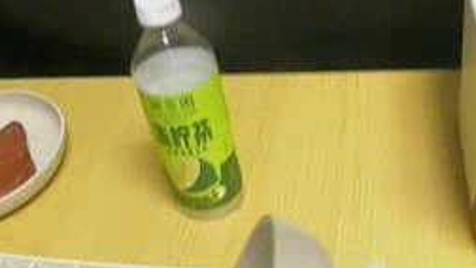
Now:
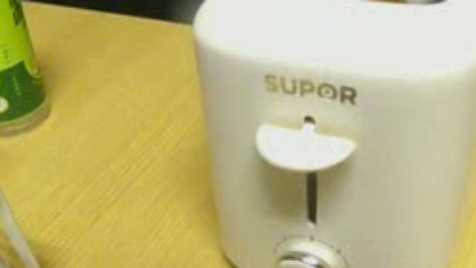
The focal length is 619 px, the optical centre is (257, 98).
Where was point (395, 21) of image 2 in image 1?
out of view
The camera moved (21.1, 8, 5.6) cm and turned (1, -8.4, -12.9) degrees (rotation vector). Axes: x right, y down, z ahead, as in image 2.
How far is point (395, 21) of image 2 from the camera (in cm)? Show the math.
Same point in image 1: out of view, so can't triangulate
Estimated depth ≈ 22.4 cm
